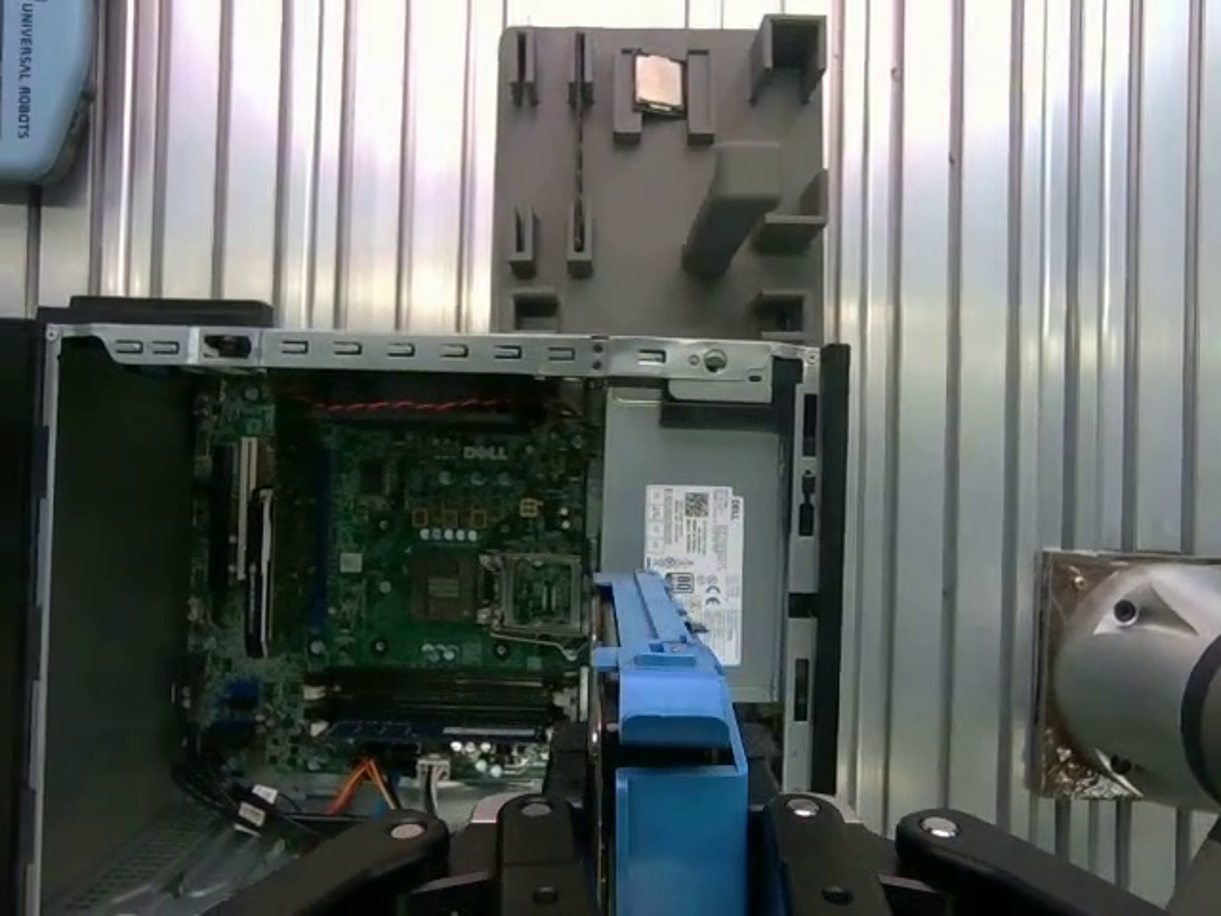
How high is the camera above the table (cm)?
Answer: Approximately 48.6 cm
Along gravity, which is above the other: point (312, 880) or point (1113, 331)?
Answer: Point (312, 880)
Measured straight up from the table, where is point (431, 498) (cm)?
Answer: Approximately 1.6 cm
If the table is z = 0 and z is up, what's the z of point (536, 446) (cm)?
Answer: Approximately 1.6 cm
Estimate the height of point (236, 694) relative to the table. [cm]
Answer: Approximately 2.1 cm
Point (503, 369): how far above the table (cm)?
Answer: Approximately 17.1 cm
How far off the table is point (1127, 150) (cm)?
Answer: Approximately 0.0 cm
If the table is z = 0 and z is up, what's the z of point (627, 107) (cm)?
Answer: Approximately 1.7 cm
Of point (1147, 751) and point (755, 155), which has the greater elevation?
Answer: Point (755, 155)
